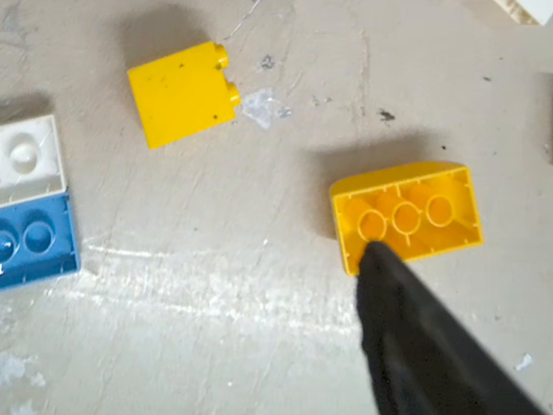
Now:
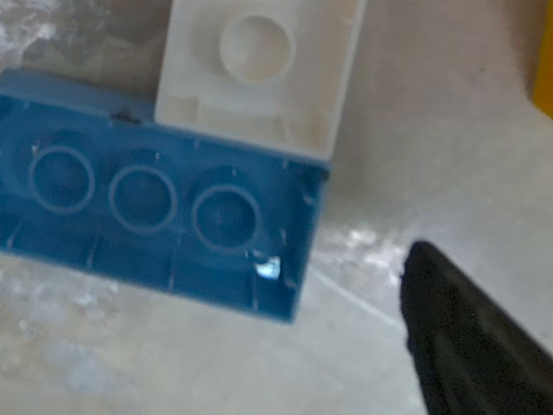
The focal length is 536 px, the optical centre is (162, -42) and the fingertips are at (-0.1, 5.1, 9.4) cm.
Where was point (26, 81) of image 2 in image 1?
out of view
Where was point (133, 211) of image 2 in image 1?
out of view
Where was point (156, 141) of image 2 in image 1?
out of view
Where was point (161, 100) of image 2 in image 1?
out of view
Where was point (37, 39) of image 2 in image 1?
out of view
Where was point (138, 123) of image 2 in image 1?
out of view
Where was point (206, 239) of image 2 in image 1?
[33, 251]
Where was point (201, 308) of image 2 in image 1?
[43, 287]
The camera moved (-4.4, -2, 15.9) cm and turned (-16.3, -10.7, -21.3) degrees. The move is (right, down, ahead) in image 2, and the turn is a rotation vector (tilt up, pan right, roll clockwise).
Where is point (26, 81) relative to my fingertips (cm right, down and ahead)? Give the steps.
Same point in image 1: out of view, so can't triangulate
Depth by eye ≈ 10.3 cm
Right of the camera ≈ -2.6 cm
Down from the camera ≈ 2.2 cm
Offset = (right, down, depth) - fingertips = (-2.6, 2.2, 10.3) - (-0.1, 5.1, 9.4) = (-2.5, -2.9, 0.9) cm
Between the fingers? no
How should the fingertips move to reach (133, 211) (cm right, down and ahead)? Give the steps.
Same point in image 1: out of view, so can't triangulate
Depth by eye ≈ 10.3 cm
Right of the camera ≈ -0.6 cm
Down from the camera ≈ 4.5 cm
Offset = (right, down, depth) - fingertips = (-0.6, 4.5, 10.3) - (-0.1, 5.1, 9.4) = (-0.5, -0.6, 0.9) cm
Between the fingers? maybe
